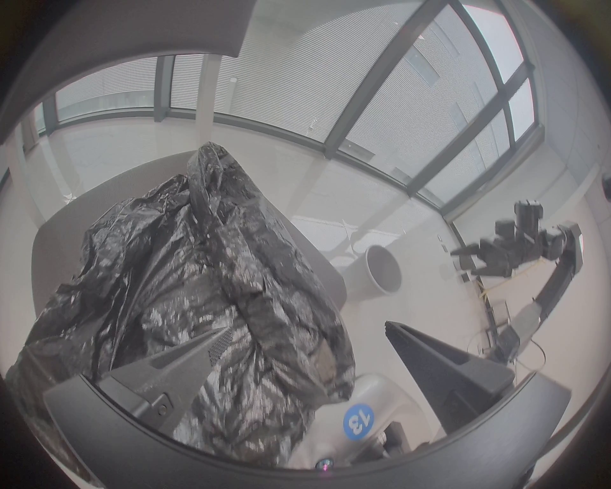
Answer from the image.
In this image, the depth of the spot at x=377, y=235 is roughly 1.145 meters.
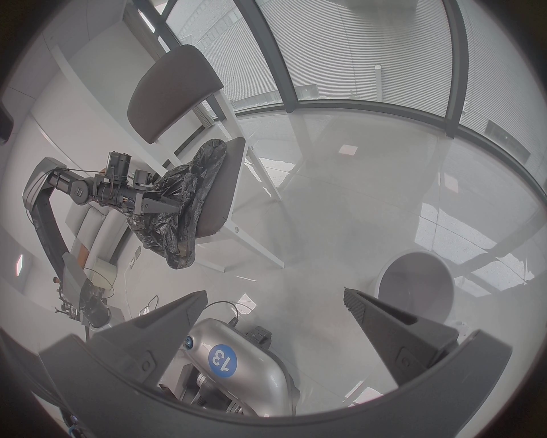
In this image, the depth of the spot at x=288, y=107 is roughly 1.286 meters.
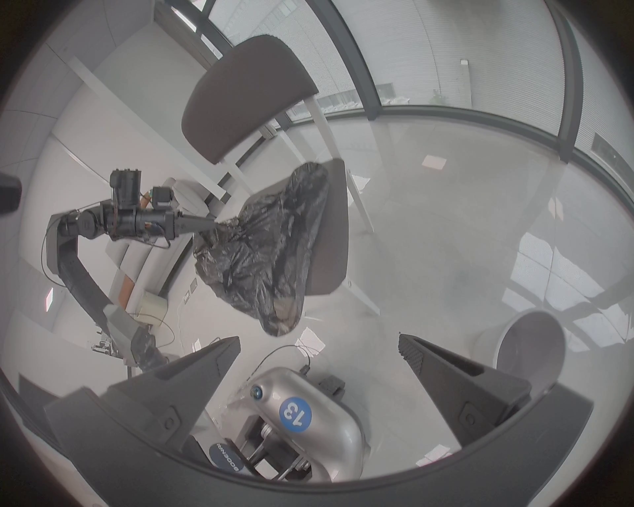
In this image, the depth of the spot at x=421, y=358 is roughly 0.071 meters.
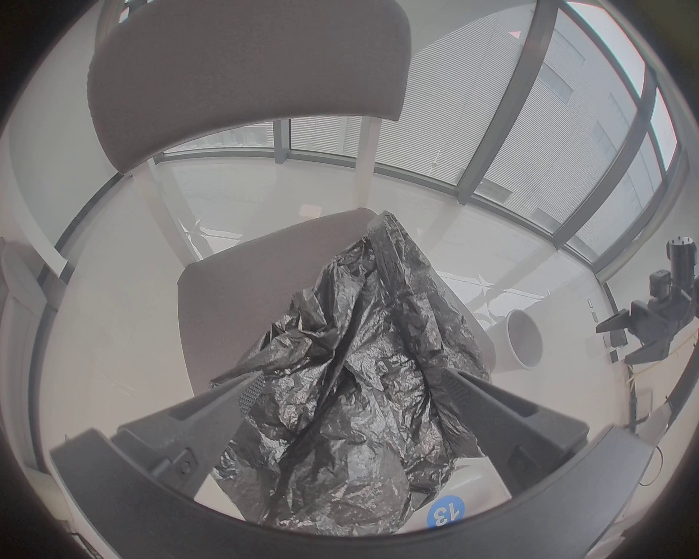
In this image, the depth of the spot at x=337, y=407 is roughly 0.128 meters.
